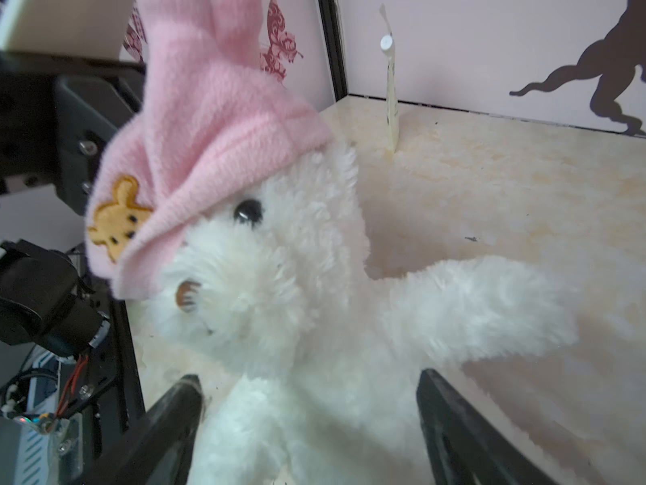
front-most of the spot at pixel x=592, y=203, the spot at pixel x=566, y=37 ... spot at pixel x=592, y=203
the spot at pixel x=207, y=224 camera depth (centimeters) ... 9.8
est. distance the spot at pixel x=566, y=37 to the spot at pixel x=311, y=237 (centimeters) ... 59.1
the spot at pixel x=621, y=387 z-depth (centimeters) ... 23.1
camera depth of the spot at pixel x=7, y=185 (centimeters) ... 12.1
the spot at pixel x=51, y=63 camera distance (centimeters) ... 11.3
